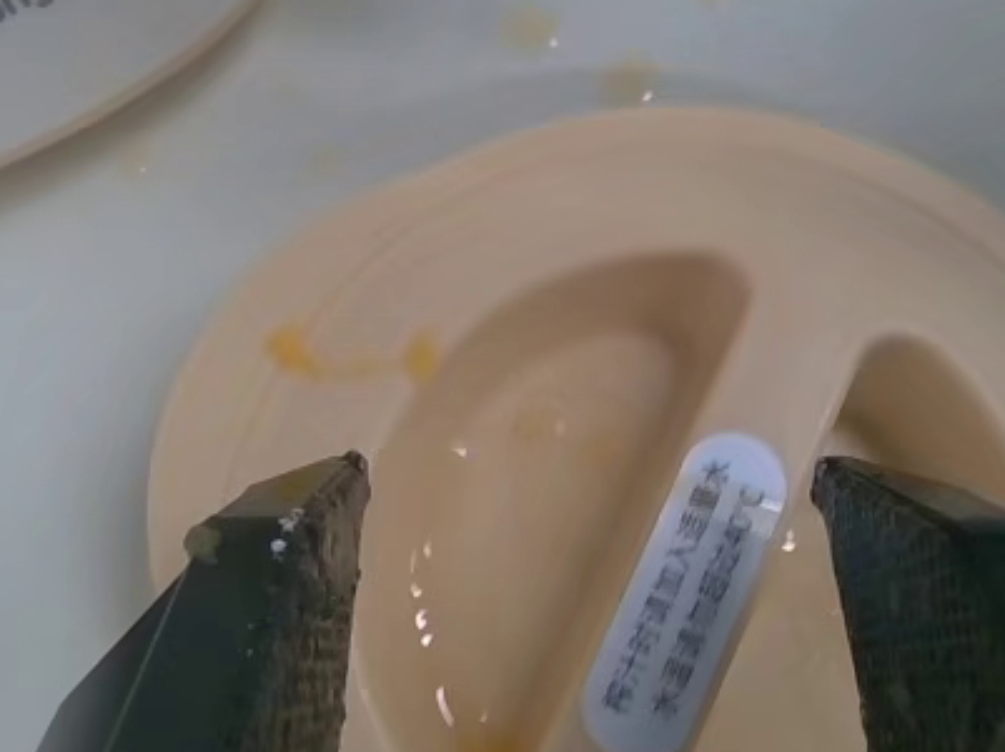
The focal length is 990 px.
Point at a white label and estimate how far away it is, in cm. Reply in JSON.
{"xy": [695, 572], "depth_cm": 11.2}
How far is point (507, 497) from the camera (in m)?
0.13
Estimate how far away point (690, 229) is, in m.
0.13
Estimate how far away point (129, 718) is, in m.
0.06
